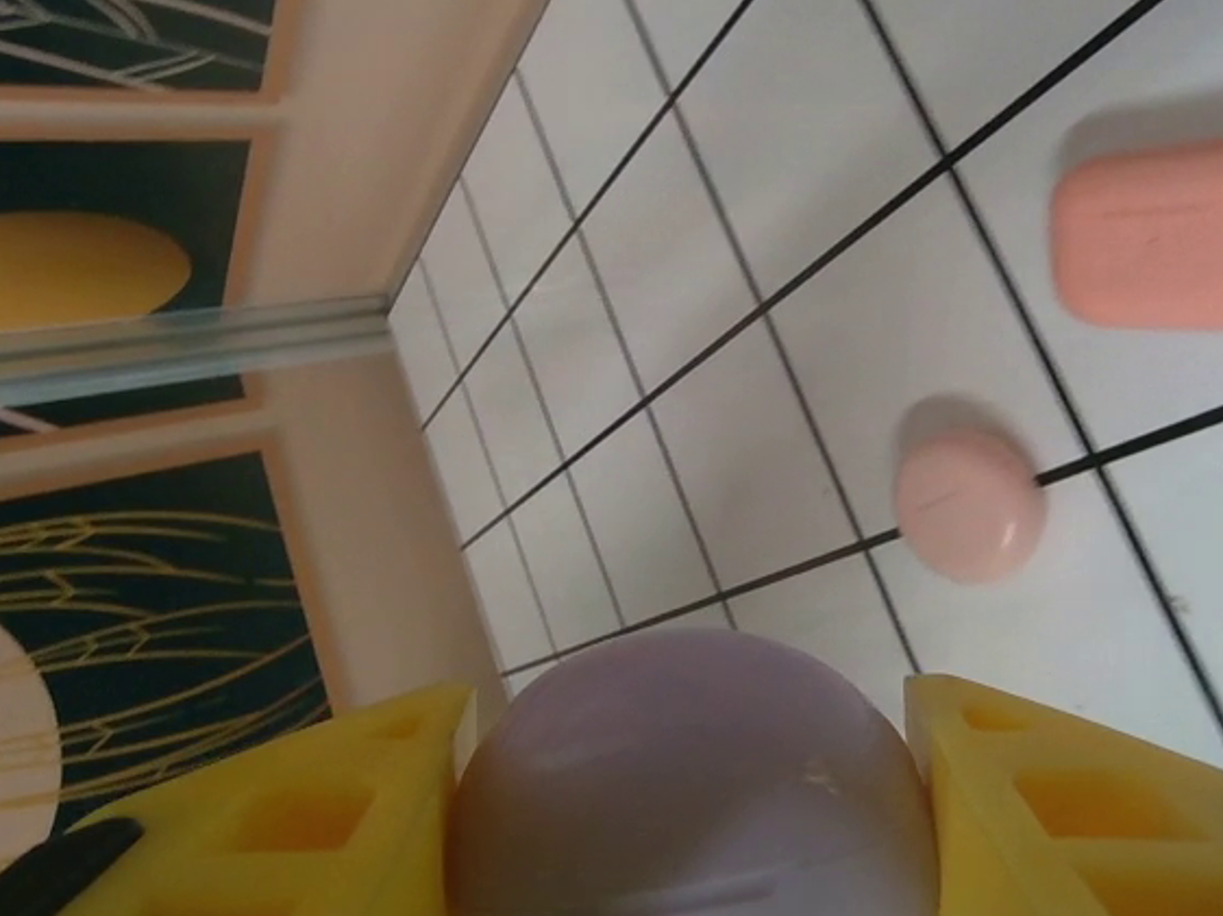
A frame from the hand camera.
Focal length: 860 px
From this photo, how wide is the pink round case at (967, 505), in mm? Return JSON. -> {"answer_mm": 47}
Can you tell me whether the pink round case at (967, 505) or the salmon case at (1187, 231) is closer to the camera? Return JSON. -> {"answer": "salmon case"}
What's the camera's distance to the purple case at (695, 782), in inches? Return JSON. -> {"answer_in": 2.9}
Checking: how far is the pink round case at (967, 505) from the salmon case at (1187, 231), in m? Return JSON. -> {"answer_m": 0.099}
